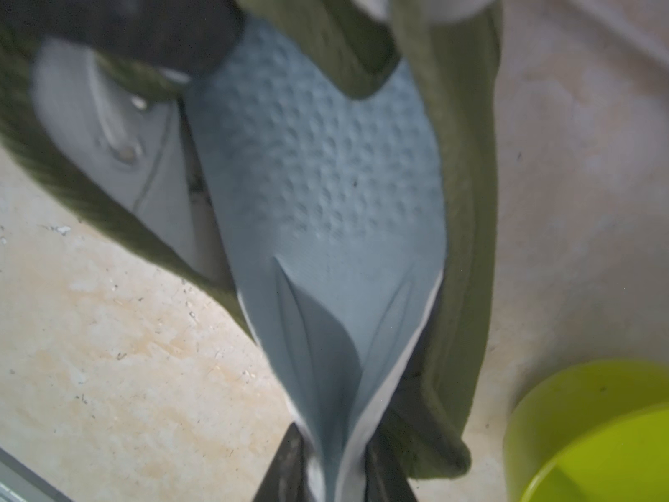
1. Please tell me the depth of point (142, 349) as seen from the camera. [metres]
0.174 metres
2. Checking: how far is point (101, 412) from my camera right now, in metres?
0.192 metres
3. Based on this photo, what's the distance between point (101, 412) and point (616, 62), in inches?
13.0 inches
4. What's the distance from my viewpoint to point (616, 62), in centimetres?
11.0 centimetres
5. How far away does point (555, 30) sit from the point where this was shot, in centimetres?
11.1 centimetres
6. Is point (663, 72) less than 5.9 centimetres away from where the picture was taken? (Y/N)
N
